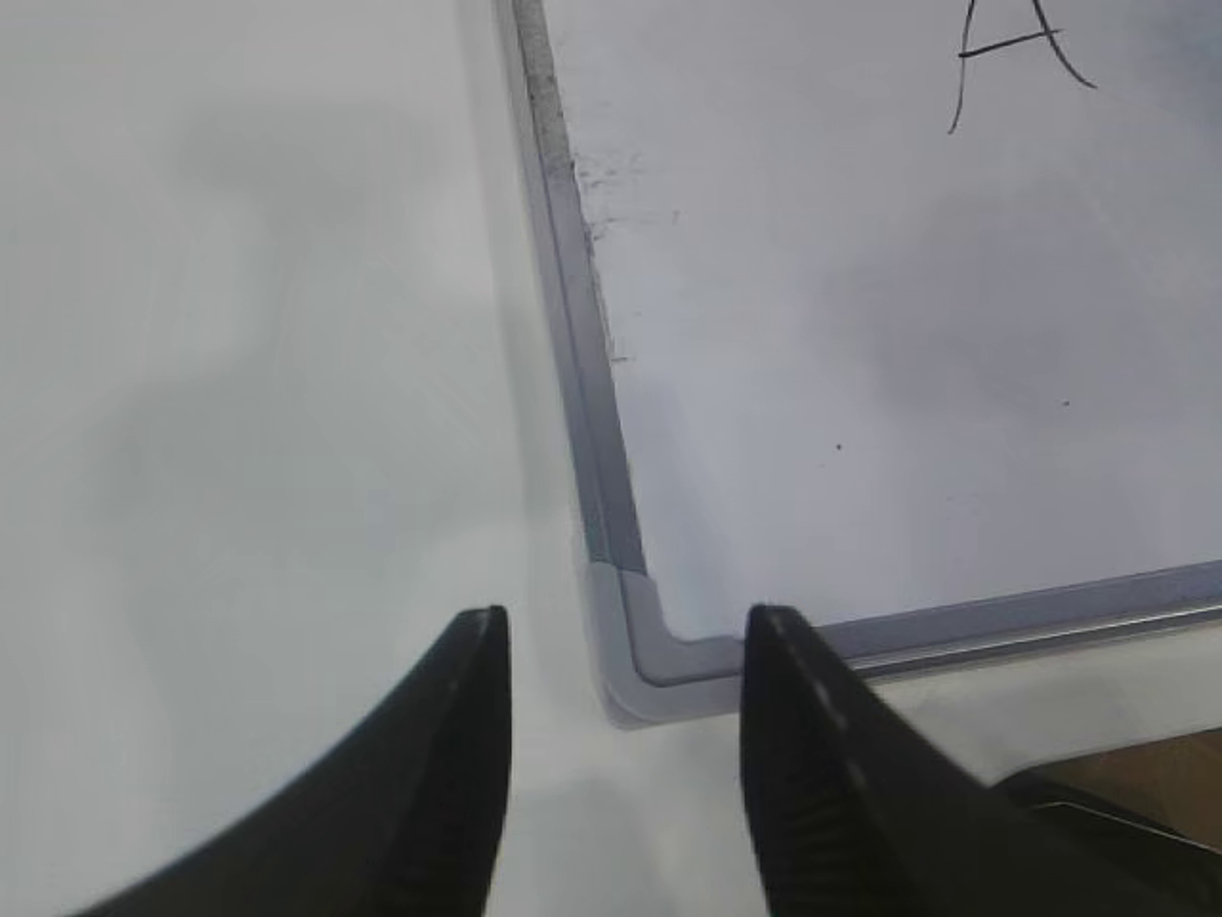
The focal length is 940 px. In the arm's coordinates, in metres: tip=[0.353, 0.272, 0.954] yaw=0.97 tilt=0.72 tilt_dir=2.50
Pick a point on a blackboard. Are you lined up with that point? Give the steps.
Blackboard: at (898, 344)
Spot straight below the gripper: (597, 727)
Offset right in the picture ≈ 0.098 m
Offset up in the picture ≈ 0.123 m
Picture right, in the arm's axes = (cos(yaw), sin(yaw)) = (cos(0.97), sin(0.97)) = (0.565, 0.825)
Picture up, in the arm's axes = (-sin(yaw), cos(yaw)) = (-0.825, 0.565)
Move = offset right × picture right + offset up × picture up = 0.098 × (0.565, 0.825) + 0.123 × (-0.825, 0.565) = (-0.046, 0.150) m
Goal = tip + move = (0.353, 0.272) + (-0.046, 0.150) = (0.307, 0.422) m
Length of the move = √((-0.046)² + 0.150²) = 0.157 m
Lined up (within 0.02 m)? 0.157 ≥ 0.02, so no
